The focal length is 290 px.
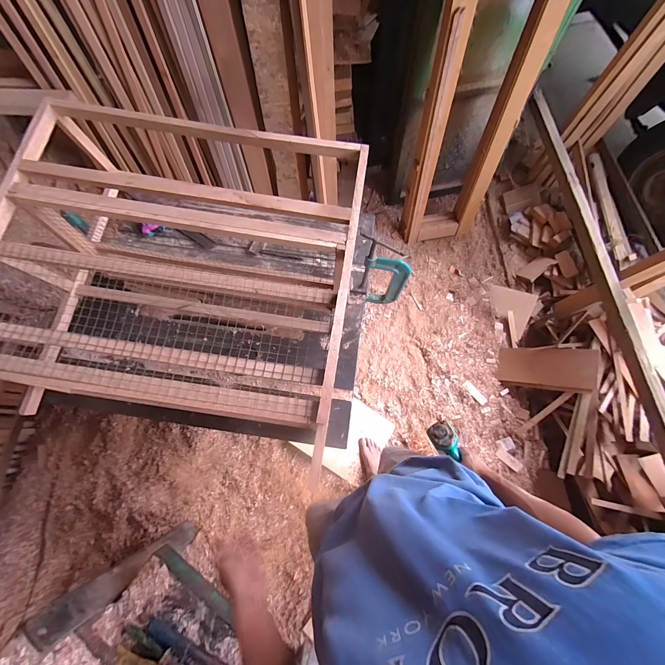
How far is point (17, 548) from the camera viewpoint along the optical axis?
44.08 inches

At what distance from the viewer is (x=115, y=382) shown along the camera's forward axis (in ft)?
1.488

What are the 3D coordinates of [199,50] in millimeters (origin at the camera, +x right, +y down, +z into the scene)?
(-468, -997, 1028)

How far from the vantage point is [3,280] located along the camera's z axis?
1.502m

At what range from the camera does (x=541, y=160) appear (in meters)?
1.606

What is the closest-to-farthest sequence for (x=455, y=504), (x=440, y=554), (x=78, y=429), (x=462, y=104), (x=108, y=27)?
(x=440, y=554), (x=455, y=504), (x=108, y=27), (x=78, y=429), (x=462, y=104)

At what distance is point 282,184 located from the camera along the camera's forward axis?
58.84 inches

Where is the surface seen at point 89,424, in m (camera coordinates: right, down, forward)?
(-1.086, 0.411, 1.303)

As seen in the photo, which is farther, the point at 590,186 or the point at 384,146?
the point at 384,146

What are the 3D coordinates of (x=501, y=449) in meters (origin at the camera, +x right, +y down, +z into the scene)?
(0.795, 0.547, 1.368)

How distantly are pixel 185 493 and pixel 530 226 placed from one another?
2.204 meters

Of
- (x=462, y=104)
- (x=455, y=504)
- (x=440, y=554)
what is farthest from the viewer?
(x=462, y=104)

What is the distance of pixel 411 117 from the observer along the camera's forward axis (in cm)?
141.5

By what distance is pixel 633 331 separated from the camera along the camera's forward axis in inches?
42.29

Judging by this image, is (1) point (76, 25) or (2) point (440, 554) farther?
(1) point (76, 25)

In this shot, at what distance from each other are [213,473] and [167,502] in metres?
0.185

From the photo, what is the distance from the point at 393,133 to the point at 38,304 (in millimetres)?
2180

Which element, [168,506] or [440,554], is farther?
[168,506]

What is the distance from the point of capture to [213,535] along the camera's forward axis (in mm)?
1111

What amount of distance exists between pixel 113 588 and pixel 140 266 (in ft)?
2.700

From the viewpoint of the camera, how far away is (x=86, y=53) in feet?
3.516

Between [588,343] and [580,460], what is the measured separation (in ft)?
1.679

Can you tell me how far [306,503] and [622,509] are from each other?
115.4 centimetres
